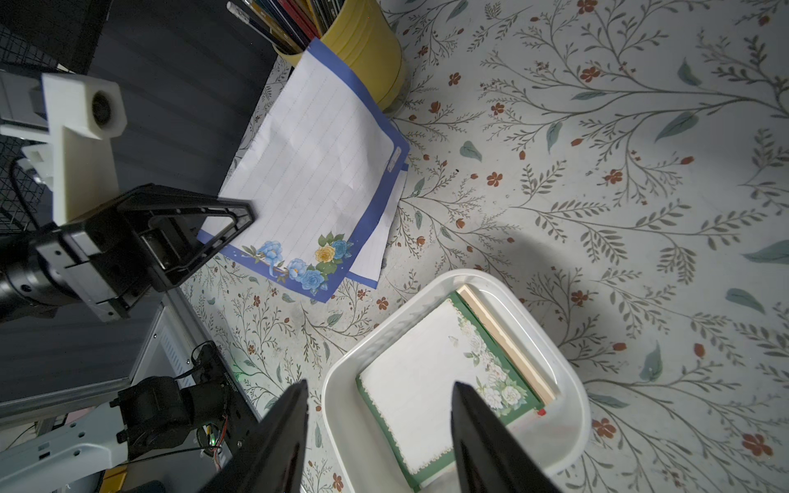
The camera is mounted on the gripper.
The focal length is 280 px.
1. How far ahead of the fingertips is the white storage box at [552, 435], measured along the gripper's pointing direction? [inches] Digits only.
3.3
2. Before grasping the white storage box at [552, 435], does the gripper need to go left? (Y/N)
N
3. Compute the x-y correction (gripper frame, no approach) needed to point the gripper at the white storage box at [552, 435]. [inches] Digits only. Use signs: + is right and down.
(5.8, 6.4)
